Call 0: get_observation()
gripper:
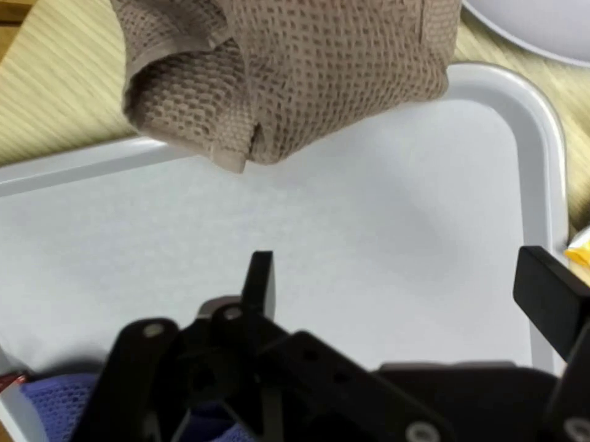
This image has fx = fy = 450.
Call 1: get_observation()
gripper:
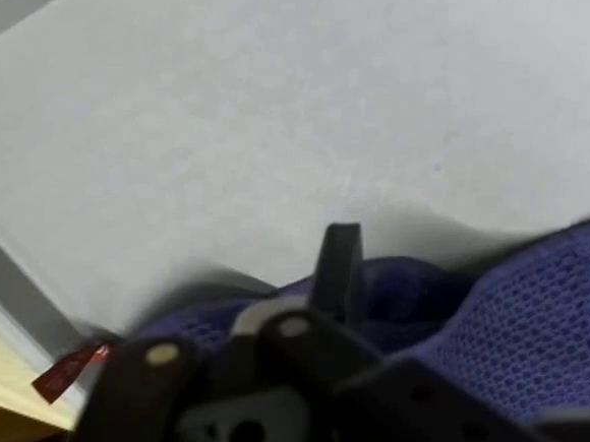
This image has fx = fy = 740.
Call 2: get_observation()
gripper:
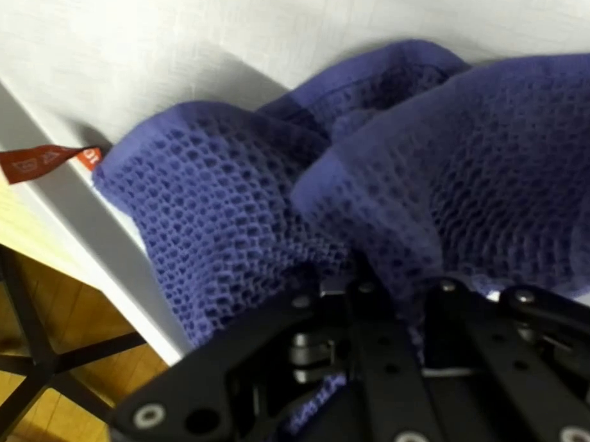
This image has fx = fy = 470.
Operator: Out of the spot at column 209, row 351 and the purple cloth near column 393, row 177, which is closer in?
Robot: spot at column 209, row 351
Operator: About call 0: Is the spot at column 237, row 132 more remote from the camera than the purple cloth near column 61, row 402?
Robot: No.
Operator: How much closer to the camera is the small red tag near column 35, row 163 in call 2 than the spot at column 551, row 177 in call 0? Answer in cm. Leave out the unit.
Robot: 7
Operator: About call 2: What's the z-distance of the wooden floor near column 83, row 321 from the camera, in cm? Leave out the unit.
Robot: 136
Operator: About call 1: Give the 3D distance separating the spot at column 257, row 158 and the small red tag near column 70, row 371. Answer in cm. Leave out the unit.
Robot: 13
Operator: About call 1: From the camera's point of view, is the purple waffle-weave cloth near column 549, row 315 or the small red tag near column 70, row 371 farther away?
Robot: small red tag
